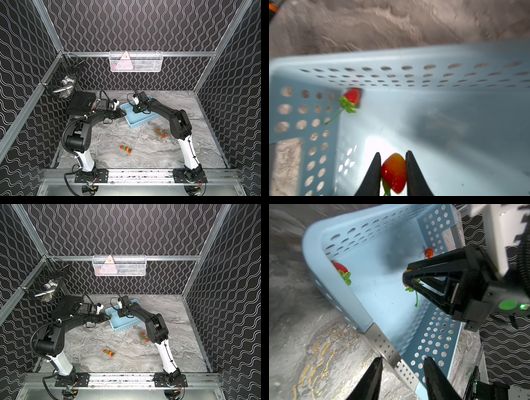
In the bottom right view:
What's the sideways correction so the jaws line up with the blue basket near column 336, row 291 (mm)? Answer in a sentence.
The left-right offset of the blue basket near column 336, row 291 with respect to the end effector is 48 millimetres to the left.

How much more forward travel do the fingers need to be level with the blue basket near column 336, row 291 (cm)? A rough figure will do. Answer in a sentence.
In the pointing direction, the distance still to close between the jaws and the blue basket near column 336, row 291 is 1 centimetre.

